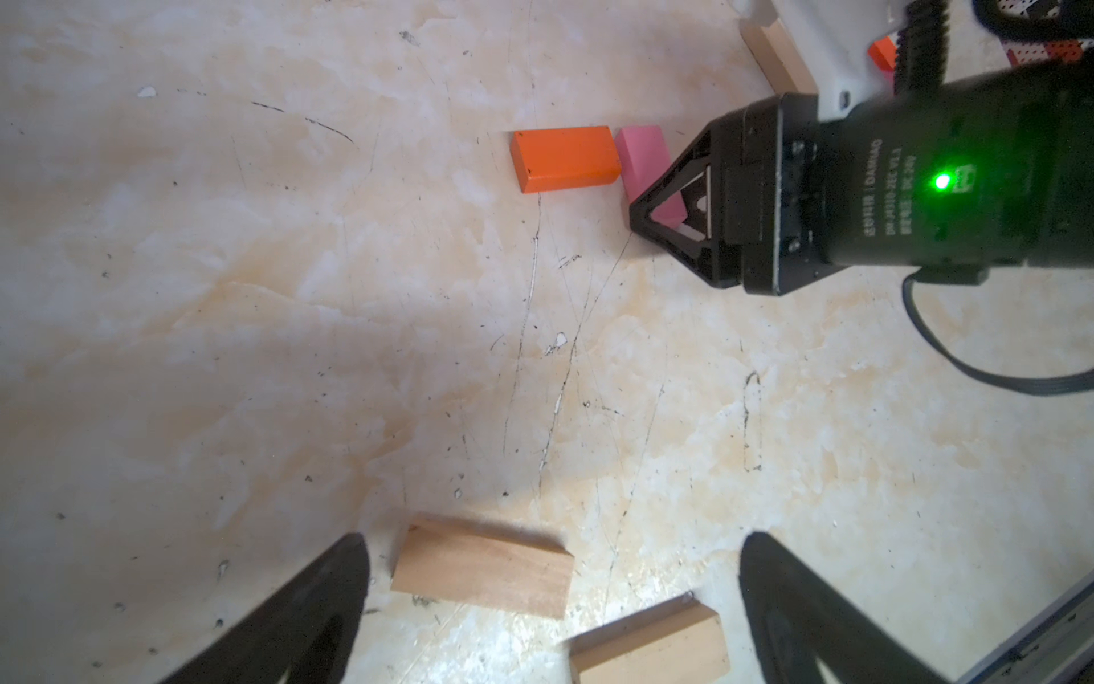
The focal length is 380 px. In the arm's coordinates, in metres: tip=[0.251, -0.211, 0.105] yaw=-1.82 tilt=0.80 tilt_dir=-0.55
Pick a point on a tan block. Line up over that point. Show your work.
Tan block: pixel (482, 566)
Going straight down, the gripper lands at: (495, 510)
Error right in the image ≈ -0.006 m
Error up in the image ≈ -0.020 m
Image right, in the arm's axes = (cos(yaw), sin(yaw)) = (cos(-1.82), sin(-1.82)) = (-0.247, -0.969)
Image up, in the arm's axes = (-sin(yaw), cos(yaw)) = (0.969, -0.247)
Move = error right × image right + error up × image up = -0.006 × (-0.247, -0.969) + (-0.020) × (0.969, -0.247) = (-0.018, 0.011) m
Goal = tip + move = (0.251, -0.211) + (-0.018, 0.011) = (0.233, -0.200) m
Distance to move = √((-0.018)² + 0.011²) = 0.021 m
Already lined up (within 0.02 m)? 0.021 ≥ 0.02, so no
